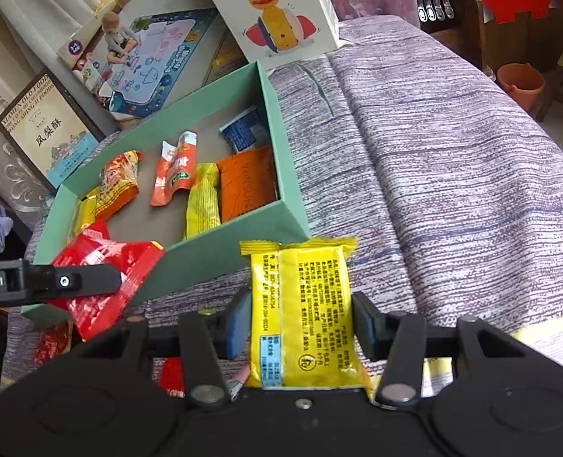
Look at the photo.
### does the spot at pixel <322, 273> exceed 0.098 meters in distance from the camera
yes

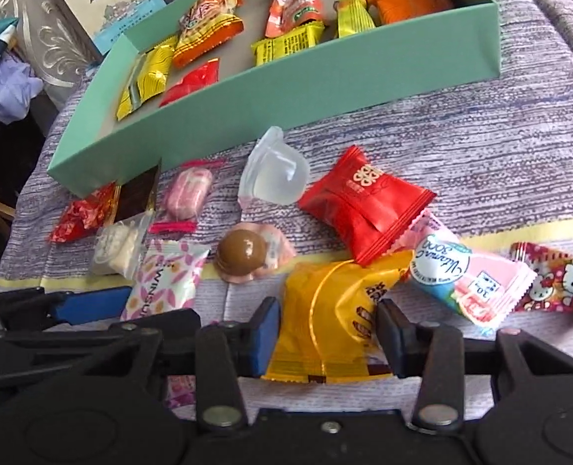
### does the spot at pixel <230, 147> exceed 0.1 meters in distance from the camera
yes

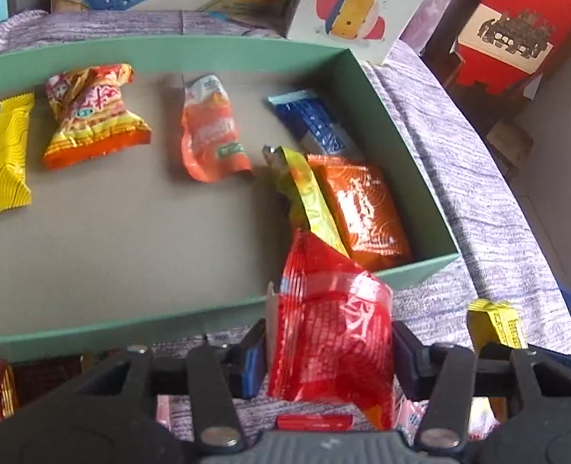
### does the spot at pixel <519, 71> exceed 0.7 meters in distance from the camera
yes

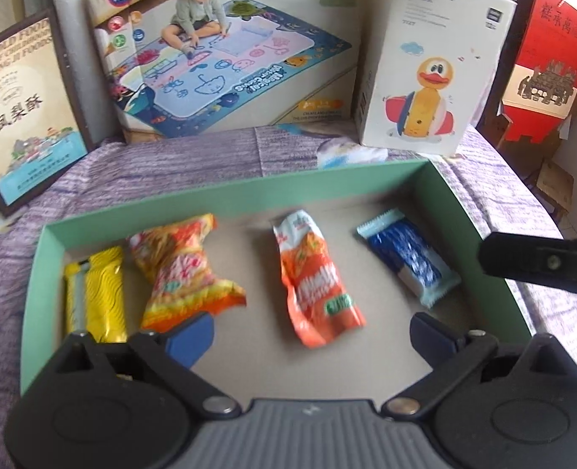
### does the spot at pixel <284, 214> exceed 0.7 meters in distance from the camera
no

